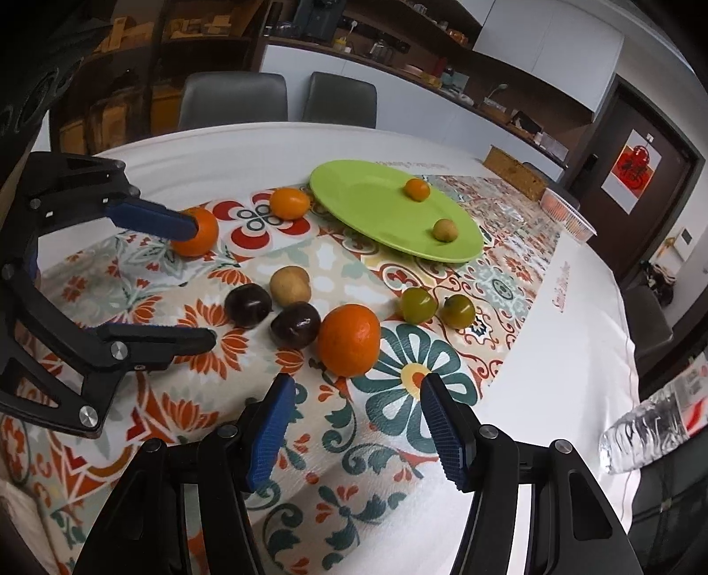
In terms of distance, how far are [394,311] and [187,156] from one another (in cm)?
35.8

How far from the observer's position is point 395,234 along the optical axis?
27.5 cm

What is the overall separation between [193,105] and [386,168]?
28.35 inches

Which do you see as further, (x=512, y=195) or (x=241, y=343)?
(x=512, y=195)

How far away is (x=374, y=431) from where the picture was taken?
0.463 ft

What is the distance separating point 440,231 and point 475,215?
0.19m

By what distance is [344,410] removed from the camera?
145 millimetres

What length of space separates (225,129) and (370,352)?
1.671 feet

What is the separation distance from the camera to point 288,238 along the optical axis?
228 millimetres

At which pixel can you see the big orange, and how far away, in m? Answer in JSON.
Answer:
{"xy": [350, 339], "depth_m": 0.138}

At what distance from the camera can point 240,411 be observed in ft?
0.41

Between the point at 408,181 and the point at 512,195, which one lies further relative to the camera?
the point at 512,195

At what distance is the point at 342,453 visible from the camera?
0.419 ft

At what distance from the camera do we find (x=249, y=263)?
19.6 cm

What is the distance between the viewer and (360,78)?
0.96 metres

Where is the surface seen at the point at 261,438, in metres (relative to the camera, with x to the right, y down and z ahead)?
(-0.031, 0.042, 0.075)

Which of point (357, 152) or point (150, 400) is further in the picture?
point (357, 152)

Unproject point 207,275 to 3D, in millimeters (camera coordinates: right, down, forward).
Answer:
(-108, -21, 175)
